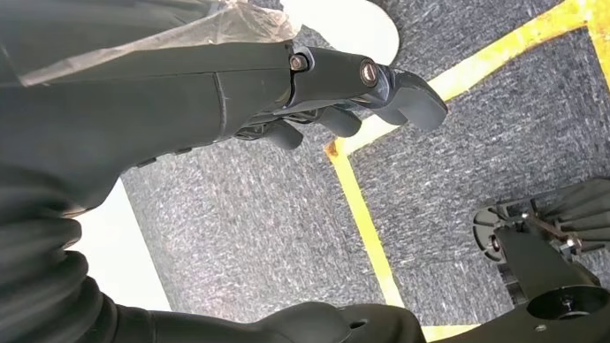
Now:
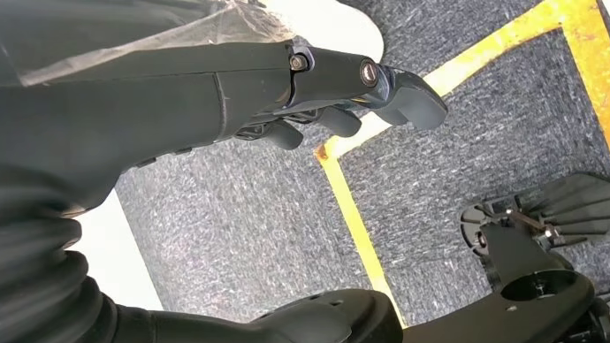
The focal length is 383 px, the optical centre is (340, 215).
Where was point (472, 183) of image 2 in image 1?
[486, 185]
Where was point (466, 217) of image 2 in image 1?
[479, 219]
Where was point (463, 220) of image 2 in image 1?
[476, 222]
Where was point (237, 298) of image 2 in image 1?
[242, 292]
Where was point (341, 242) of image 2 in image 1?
[349, 240]
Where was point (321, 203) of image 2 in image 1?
[330, 200]
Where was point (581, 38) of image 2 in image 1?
[607, 38]
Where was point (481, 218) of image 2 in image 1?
[494, 221]
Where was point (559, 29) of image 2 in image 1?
[584, 28]
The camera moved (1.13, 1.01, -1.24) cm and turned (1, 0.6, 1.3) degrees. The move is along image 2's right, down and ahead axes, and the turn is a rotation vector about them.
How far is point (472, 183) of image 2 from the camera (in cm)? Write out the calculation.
In image 1: (486, 185)
Lens distortion: small
Without the rotation = (486, 185) rotated by (-1, -0.6, -1.3) degrees = (481, 189)
Parallax in x = 481 − 472 = 9 px, too small to triangulate
Estimated depth ≈ 67.1 cm
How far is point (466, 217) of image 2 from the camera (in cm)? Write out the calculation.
In image 1: (479, 219)
Lens distortion: small
Without the rotation = (479, 219) rotated by (-1, -0.6, -1.3) degrees = (475, 223)
Parallax in x = 475 − 466 = 9 px, too small to triangulate
Estimated depth ≈ 68.3 cm
